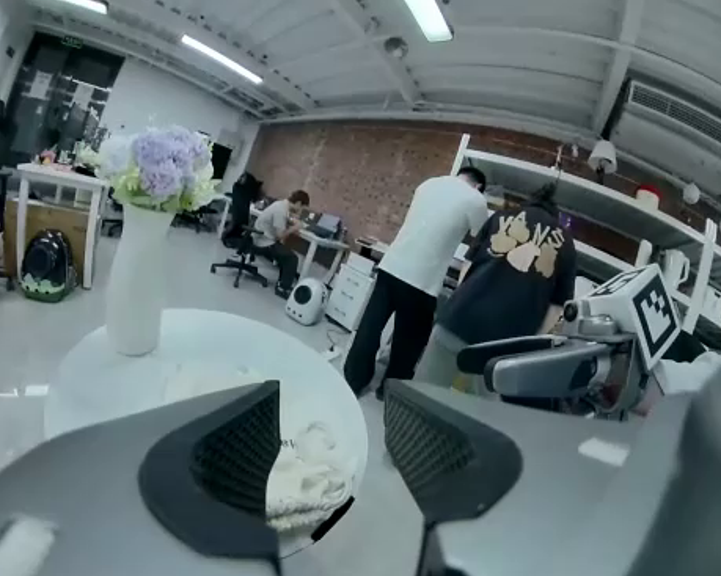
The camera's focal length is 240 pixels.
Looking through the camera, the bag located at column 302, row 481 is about 0.8 ft away.
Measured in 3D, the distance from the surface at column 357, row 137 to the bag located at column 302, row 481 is 11.5 ft.
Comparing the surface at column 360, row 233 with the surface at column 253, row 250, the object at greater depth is the surface at column 360, row 233.
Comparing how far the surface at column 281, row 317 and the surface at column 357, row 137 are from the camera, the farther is the surface at column 357, row 137.
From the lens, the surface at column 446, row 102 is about 7.9 ft away.
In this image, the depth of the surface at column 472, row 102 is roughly 7.2 ft.
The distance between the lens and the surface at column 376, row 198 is 9.0 ft.
